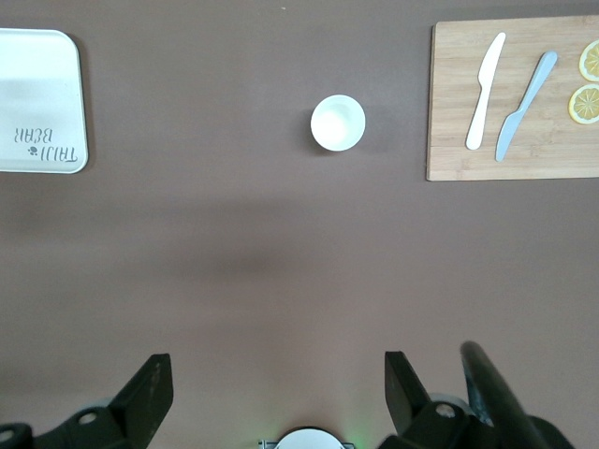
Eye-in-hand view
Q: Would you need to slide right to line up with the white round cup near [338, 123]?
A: Yes
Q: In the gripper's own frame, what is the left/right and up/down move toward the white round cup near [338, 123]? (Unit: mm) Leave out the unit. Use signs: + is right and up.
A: 70, 168
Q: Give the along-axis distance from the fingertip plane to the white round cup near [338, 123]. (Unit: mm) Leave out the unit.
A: 402
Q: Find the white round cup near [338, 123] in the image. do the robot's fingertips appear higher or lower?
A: Lower
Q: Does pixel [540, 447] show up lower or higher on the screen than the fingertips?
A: Lower
